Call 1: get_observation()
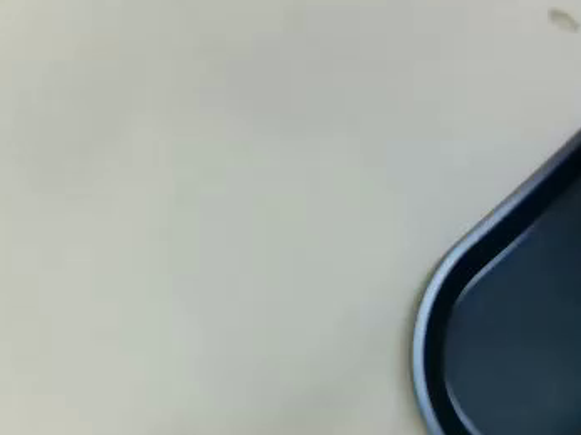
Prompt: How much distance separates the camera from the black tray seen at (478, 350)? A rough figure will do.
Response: 231 millimetres.

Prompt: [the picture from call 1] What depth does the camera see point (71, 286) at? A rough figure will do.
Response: 251 millimetres.

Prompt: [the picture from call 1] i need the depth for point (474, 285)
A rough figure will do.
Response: 238 millimetres.

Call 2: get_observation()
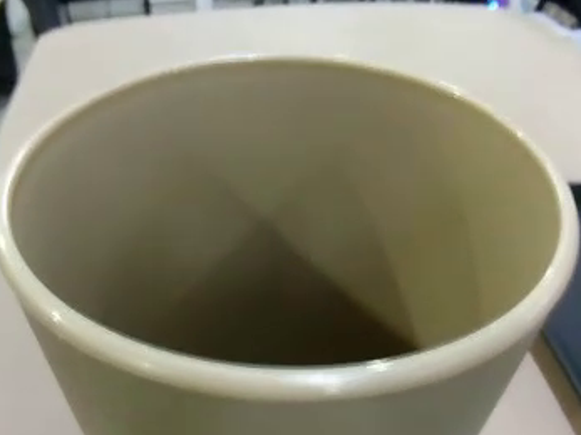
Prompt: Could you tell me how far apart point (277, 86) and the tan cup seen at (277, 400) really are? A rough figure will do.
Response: 80 millimetres.

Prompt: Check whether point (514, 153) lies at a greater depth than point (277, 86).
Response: Nope.

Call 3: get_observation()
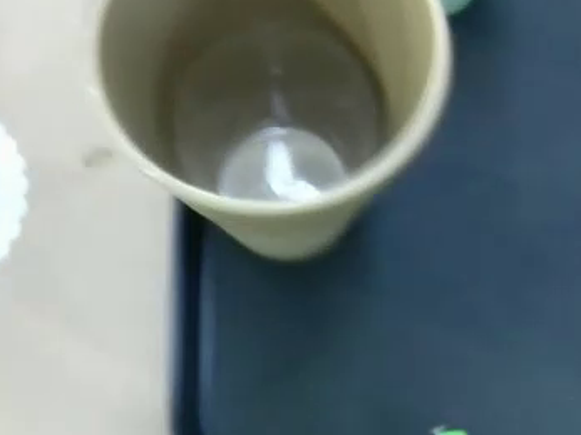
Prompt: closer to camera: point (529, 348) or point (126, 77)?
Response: Point (126, 77).

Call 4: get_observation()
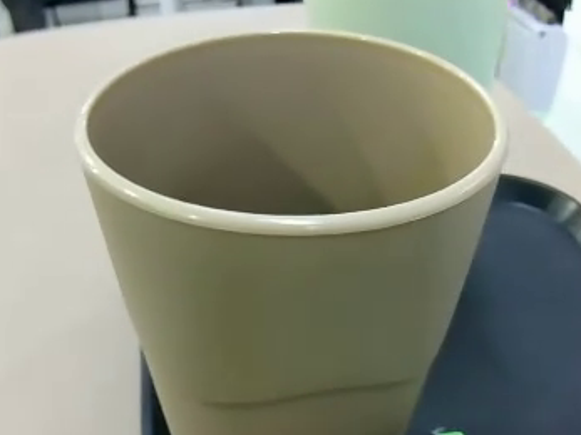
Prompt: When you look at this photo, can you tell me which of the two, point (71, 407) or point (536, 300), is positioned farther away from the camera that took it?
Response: Point (536, 300).

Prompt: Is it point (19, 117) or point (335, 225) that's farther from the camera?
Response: Point (19, 117).

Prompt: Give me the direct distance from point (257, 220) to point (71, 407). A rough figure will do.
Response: 197 millimetres.

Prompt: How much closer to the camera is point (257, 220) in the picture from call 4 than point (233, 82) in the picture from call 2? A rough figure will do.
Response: 32 millimetres.

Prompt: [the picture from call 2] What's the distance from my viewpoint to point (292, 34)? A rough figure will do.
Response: 592 millimetres.

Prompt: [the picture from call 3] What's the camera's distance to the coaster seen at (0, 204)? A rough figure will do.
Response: 295 millimetres.

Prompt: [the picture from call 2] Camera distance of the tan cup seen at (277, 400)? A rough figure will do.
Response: 53 millimetres.

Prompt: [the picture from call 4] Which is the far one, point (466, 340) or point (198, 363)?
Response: Point (466, 340).

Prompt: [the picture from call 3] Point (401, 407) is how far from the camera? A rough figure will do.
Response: 273 millimetres.

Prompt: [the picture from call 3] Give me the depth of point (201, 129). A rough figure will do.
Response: 227 millimetres.

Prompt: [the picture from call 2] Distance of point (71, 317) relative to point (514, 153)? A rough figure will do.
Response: 76 millimetres.

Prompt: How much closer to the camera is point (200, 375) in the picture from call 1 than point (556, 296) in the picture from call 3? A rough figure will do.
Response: 45 millimetres.

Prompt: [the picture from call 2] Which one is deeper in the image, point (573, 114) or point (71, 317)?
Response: Point (573, 114).

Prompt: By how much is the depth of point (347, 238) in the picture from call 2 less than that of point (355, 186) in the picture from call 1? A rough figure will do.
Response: 117 millimetres.

